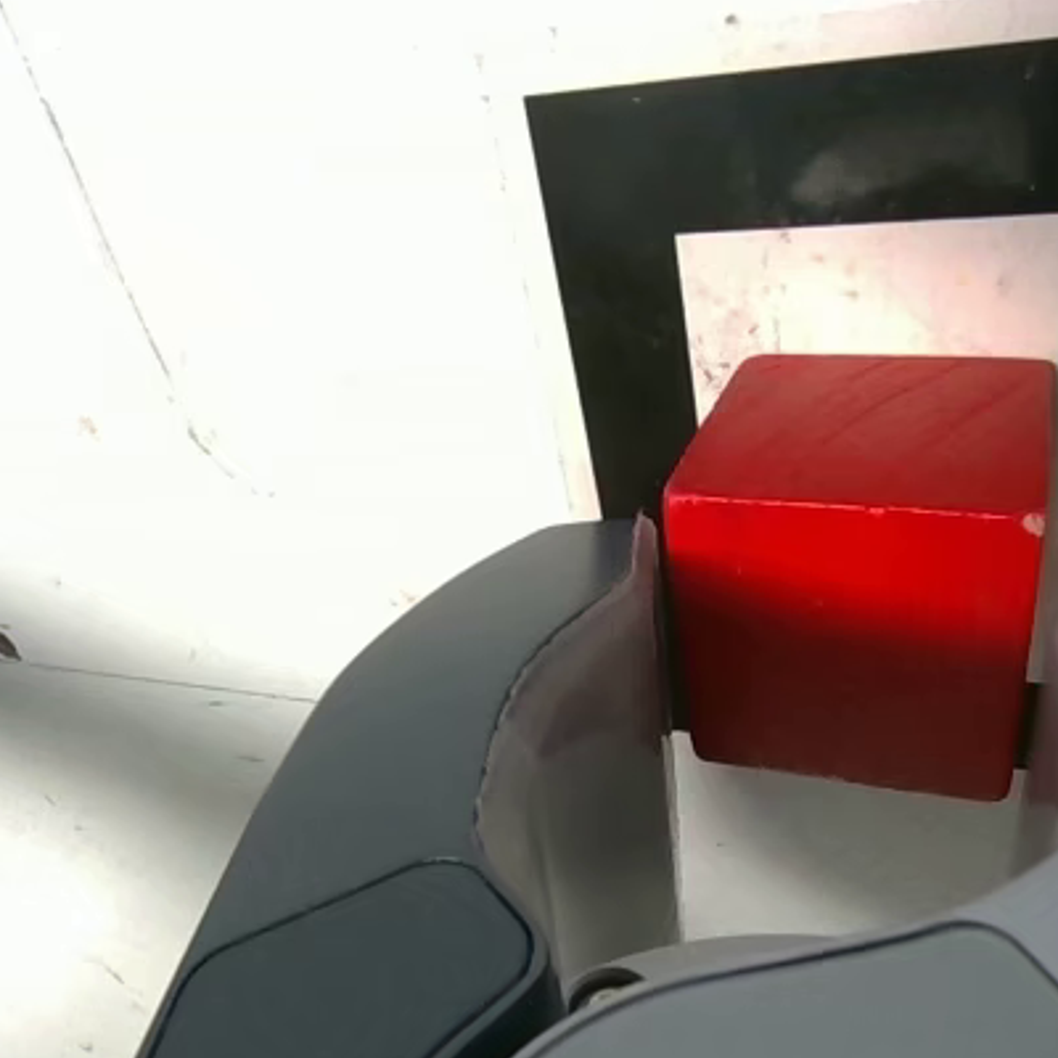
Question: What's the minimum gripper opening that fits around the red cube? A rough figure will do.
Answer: Around 4 cm

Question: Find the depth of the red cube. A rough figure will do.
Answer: Around 11 cm

